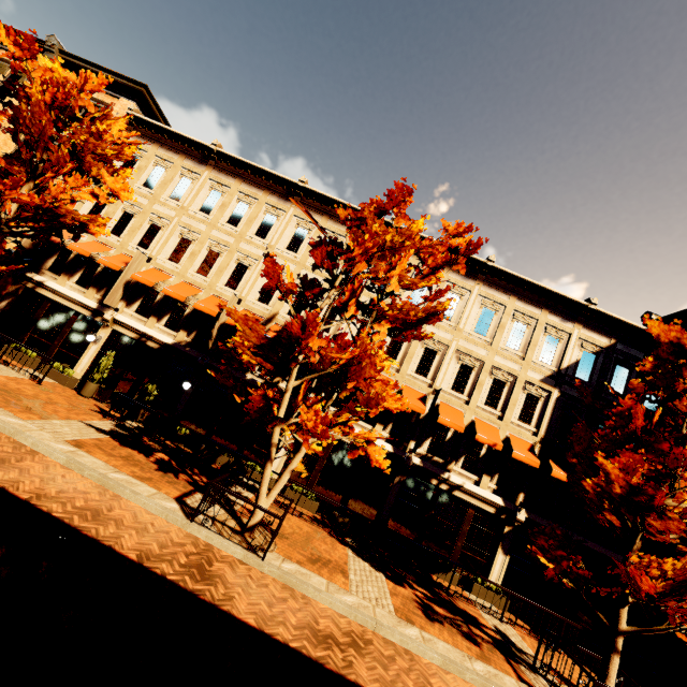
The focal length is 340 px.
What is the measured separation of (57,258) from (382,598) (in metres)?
20.3

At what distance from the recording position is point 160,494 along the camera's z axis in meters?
9.04

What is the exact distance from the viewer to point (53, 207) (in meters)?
11.2

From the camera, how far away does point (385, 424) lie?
15.3m

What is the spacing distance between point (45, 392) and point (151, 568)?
34.0ft

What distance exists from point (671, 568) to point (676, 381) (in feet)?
15.8

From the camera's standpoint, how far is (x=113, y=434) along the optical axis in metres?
11.8

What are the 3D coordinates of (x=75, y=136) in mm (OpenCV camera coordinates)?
(-8193, -6321, 10508)

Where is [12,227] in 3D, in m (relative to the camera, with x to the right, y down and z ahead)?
(-11.33, -3.98, 11.75)

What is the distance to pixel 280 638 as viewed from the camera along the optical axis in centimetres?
610

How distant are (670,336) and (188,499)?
1417cm

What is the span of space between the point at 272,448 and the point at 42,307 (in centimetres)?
1484

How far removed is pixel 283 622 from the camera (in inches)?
259

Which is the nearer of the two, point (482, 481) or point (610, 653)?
point (610, 653)

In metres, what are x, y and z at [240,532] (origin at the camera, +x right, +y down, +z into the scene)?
(-2.69, 4.97, 9.02)

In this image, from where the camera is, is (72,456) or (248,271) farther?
(248,271)

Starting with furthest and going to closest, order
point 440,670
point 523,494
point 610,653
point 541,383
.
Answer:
1. point 541,383
2. point 523,494
3. point 610,653
4. point 440,670

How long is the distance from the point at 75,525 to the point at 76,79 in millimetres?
11712

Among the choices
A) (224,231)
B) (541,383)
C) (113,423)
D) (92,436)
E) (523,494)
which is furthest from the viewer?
(224,231)

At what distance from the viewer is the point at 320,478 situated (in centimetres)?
1478

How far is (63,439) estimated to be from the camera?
9.52 metres

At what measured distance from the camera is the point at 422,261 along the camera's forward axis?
10633 millimetres

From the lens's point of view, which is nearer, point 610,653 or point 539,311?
point 610,653
